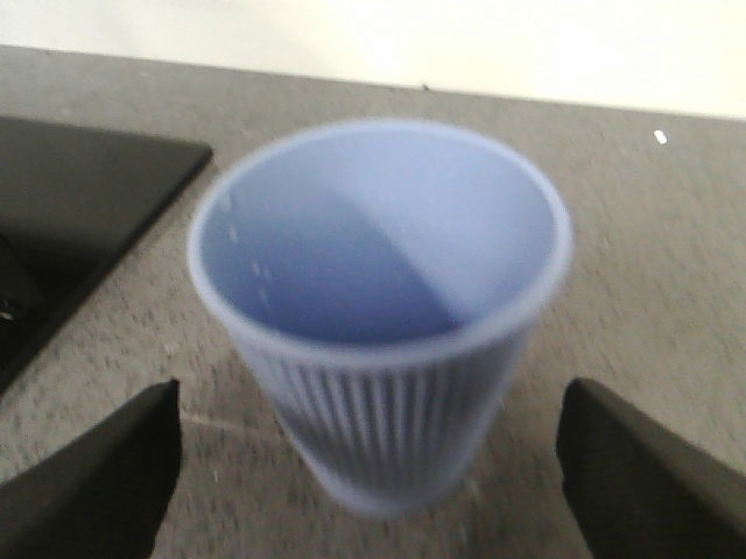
1. Give the straight-line distance between the ribbed light blue cup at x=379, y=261 and the tool tip.
A: 3.1 cm
B: 6.5 cm
B
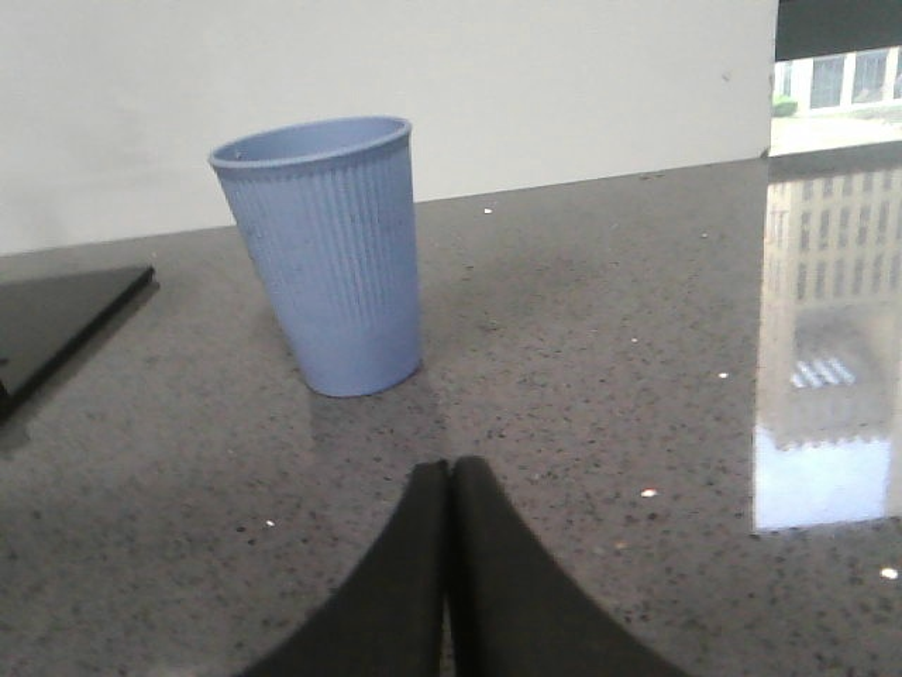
2. Give the straight-line distance between the ribbed light blue cup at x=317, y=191 and the tool tip.
A: 16.5 cm
B: 6.9 cm
C: 10.7 cm
D: 4.5 cm
A
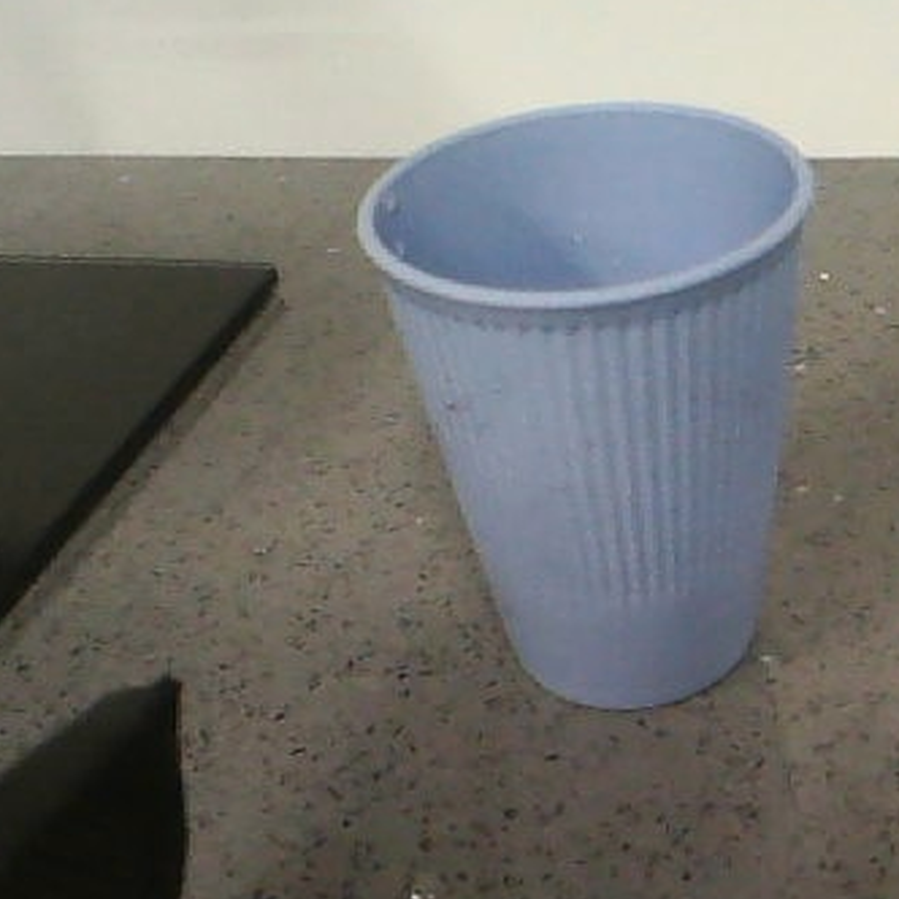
3. Give the straight-line distance between the ribbed light blue cup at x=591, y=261 and the tool tip.
A: 26.5 cm
B: 6.9 cm
C: 16.9 cm
D: 10.8 cm
C
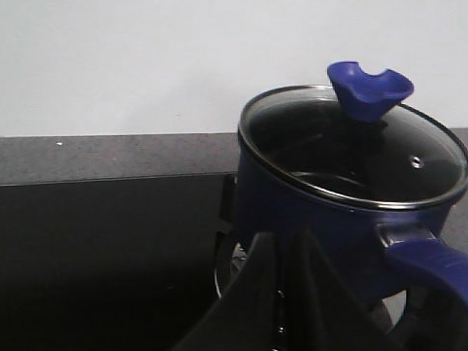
4. Give the straight-line distance between the blue lid knob and the tool tip.
A: 36.2 cm
B: 21.2 cm
B
